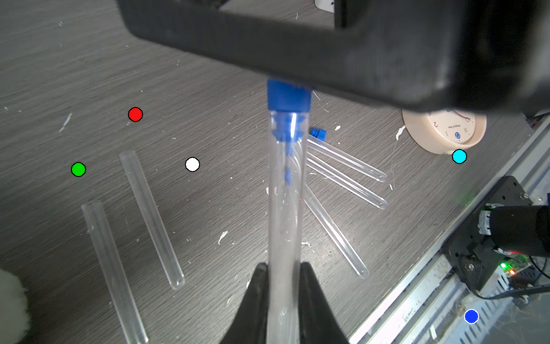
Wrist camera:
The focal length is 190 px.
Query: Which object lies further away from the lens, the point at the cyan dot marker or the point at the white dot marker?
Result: The point at the cyan dot marker
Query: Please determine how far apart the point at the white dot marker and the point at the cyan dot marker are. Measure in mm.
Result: 424mm
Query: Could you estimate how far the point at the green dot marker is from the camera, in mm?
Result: 207mm
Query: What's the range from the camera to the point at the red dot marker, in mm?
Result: 231mm
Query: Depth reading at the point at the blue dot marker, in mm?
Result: 264mm
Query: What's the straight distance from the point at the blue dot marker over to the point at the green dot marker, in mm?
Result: 521mm
